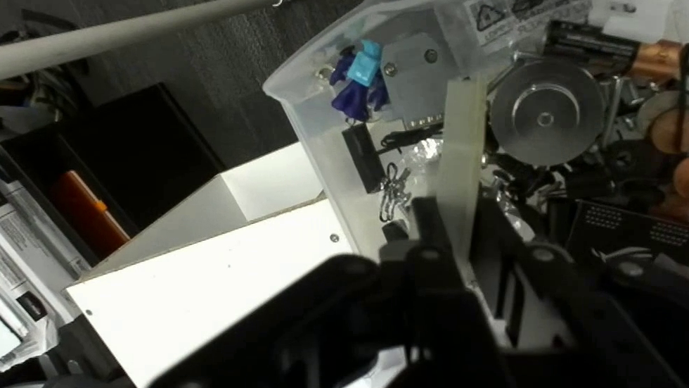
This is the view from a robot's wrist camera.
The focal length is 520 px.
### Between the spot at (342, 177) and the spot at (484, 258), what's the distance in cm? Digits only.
9.0

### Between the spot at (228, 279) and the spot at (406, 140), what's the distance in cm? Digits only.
28.2

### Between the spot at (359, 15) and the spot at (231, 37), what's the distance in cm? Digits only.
110.5

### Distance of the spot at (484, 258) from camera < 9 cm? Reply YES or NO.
NO

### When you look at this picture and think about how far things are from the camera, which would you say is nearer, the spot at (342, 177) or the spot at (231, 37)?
spot at (342, 177)

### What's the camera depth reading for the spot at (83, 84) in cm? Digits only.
139.8

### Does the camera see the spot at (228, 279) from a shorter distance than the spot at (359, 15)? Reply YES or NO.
NO

